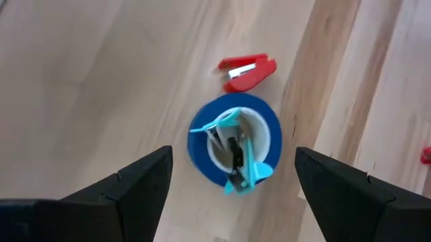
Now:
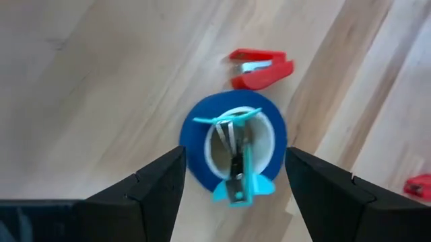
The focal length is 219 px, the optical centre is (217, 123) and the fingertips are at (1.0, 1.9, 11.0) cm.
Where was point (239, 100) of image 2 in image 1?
[232, 102]
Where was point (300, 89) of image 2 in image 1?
[290, 82]
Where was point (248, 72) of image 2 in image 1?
[235, 77]
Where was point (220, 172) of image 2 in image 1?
[225, 167]
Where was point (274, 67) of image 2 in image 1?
[258, 68]
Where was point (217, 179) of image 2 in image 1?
[224, 174]
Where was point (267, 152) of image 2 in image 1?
[264, 142]
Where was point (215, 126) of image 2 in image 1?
[206, 131]
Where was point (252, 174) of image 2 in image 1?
[253, 163]
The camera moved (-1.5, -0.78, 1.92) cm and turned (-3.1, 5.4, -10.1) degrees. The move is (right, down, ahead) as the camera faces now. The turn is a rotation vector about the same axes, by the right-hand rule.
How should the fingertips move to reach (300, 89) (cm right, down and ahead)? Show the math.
In image 1: (290, 82)
Lens distortion: small
Corrected for the turn = (290, 82) rotated by (3.1, -5.4, 10.1) degrees = (275, 82)
Shift in x = 275 - 300 = -25 px
Pixels from centre = 275 - 217 = 58 px
Depth = (focal length * move right - pixels from centre * move ahead) / shift = (219 * (-1.5) - 58 * 1.92) / (-25) = (-328.5 - 111.36) / (-25) = -439.86 / (-25) = 17.6 cm
Right of the camera = (x - centre x) * depth / focal length = (300 - 217) * 17.6 / 219 = 6.7 cm
Down from the camera = (y - centre y) * depth / focal length = (89 - 123) * 17.6 / 219 = -2.7 cm
From the fingertips = (right, down, depth) - fingertips = (6.7, -2.7, 17.6) - (1.0, 1.9, 11.0) = (5.7, -4.6, 6.6) cm
Between the fingers? no
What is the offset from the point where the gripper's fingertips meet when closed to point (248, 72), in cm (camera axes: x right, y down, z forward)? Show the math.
In image 1: (235, 77)
Lens distortion: small
Corrected for the turn = (235, 77) rotated by (3.1, -5.4, 10.1) degrees = (223, 67)
Shift in x = 223 - 248 = -25 px
Pixels from centre = 223 - 217 = 6 px
Depth = (focal length * move right - pixels from centre * move ahead) / shift = (219 * (-1.5) - 6 * 1.92) / (-25) = (-328.5 - 11.52) / (-25) = -340.02 / (-25) = 13.6 cm
Right of the camera = (x - centre x) * depth / focal length = (248 - 217) * 13.6 / 219 = 1.9 cm
Down from the camera = (y - centre y) * depth / focal length = (72 - 123) * 13.6 / 219 = -3.2 cm
From the fingertips = (right, down, depth) - fingertips = (1.9, -3.2, 13.6) - (1.0, 1.9, 11.0) = (0.9, -5.1, 2.6) cm
Between the fingers? no
